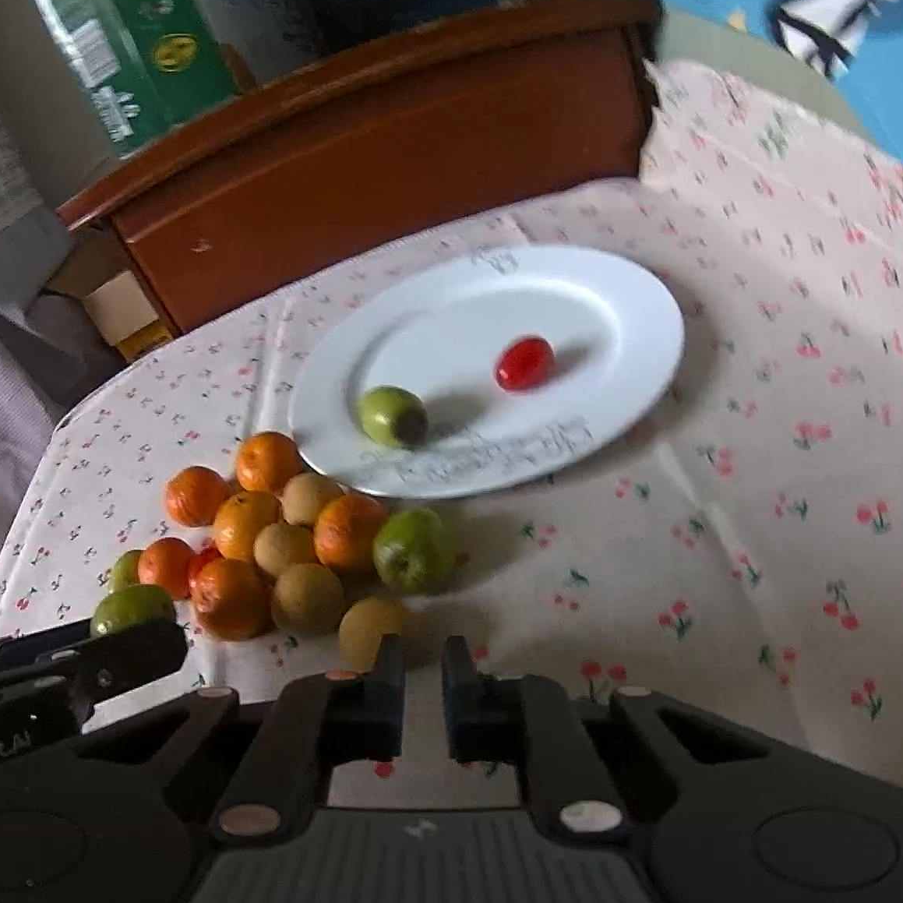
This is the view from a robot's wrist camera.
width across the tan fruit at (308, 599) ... 2.6cm.
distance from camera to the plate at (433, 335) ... 31.6cm.
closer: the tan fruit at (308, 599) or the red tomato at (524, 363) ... The tan fruit.
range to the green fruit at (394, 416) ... 24.2cm.
